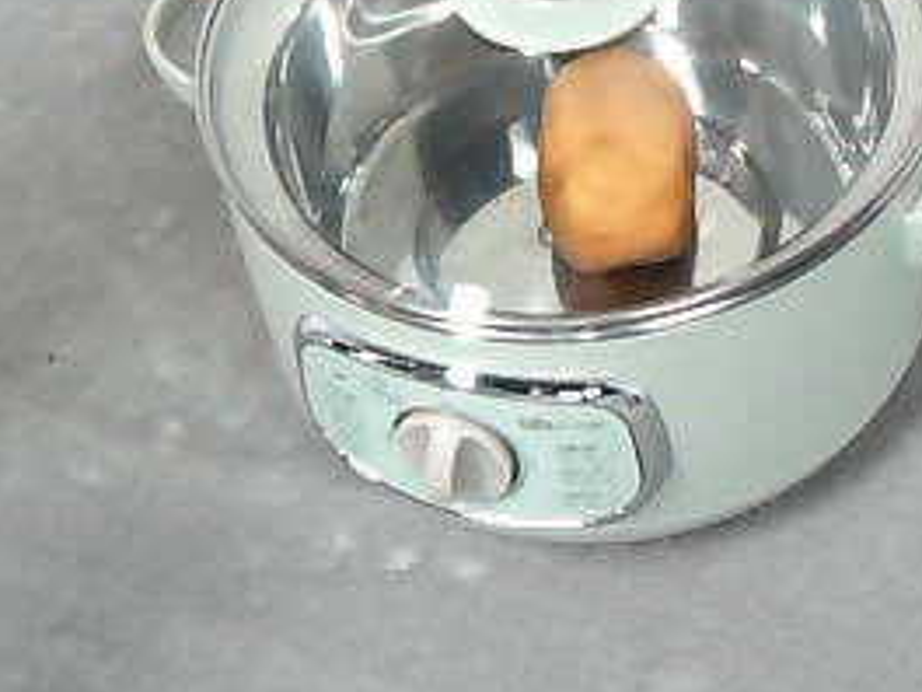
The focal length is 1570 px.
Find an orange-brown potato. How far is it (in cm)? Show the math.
Position in the image: (616, 145)
Endpoints: (539, 160), (693, 160)
Size in pixels = 693 - 539 = 154 px
Real size: about 5.2 cm
Distance from the camera = focal length * real size / size in pixels = 1570 * 5.2 / 154 = 53.0 cm
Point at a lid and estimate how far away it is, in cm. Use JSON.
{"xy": [392, 29], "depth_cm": 57.1}
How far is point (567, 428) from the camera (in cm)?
46.1
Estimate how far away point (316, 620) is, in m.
0.55
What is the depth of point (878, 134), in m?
0.50
